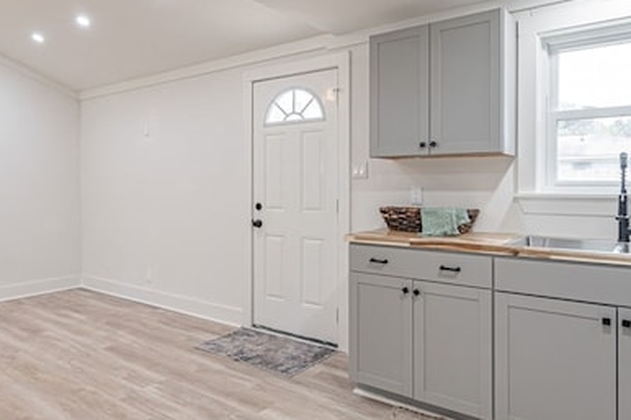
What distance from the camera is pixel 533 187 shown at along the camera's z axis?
299cm

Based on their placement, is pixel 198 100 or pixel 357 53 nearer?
pixel 357 53

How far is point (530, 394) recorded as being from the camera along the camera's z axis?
2516 mm

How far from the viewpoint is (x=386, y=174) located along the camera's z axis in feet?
11.5

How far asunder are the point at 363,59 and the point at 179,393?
257 centimetres

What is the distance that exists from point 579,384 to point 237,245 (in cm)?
272

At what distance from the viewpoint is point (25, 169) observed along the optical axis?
5.17 metres

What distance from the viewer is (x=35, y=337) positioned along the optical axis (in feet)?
12.7

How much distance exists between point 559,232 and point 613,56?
992 mm

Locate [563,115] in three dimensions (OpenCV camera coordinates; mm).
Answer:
(1364, -541, 2936)

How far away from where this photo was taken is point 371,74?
3.16m

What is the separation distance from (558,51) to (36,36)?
441cm

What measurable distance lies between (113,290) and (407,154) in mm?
3870

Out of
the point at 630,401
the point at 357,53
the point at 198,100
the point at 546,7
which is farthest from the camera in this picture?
the point at 198,100

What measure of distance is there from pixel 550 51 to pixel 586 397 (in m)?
1.83

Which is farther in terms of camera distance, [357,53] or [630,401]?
[357,53]

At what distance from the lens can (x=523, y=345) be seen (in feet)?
8.28

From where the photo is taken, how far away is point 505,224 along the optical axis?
307 centimetres

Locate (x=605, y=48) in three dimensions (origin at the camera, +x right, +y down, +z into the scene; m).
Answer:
(1.55, -0.89, 2.85)

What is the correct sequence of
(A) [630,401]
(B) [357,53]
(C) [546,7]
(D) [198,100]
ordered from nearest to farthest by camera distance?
(A) [630,401] < (C) [546,7] < (B) [357,53] < (D) [198,100]

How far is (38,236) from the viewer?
5.34m

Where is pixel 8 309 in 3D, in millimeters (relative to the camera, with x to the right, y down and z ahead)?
(-3109, 1011, 4687)

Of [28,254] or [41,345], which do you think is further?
[28,254]
